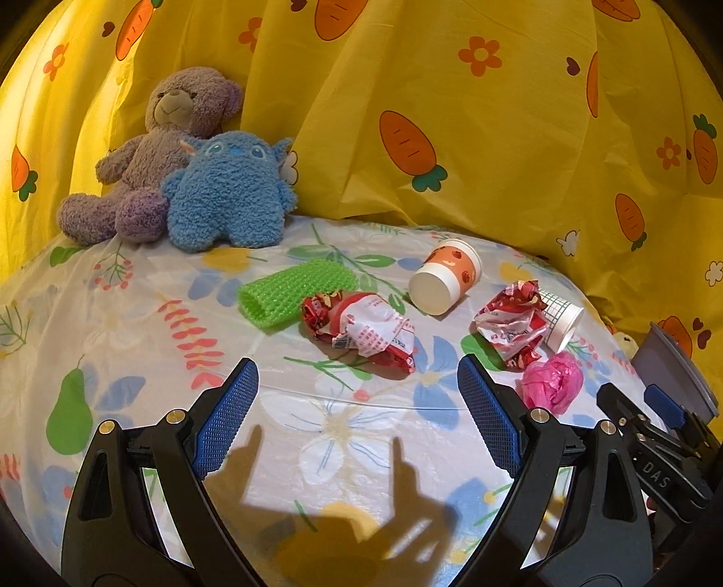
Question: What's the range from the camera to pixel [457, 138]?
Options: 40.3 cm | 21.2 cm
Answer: 40.3 cm

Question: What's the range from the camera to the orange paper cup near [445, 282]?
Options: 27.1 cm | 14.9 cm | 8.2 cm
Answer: 27.1 cm

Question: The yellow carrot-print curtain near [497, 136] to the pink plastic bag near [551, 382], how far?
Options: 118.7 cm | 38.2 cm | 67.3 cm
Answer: 38.2 cm

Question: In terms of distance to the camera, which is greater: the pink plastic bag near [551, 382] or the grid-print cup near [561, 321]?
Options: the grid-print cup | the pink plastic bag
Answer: the grid-print cup

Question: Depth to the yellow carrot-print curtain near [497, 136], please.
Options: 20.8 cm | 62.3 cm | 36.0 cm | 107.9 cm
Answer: 36.0 cm

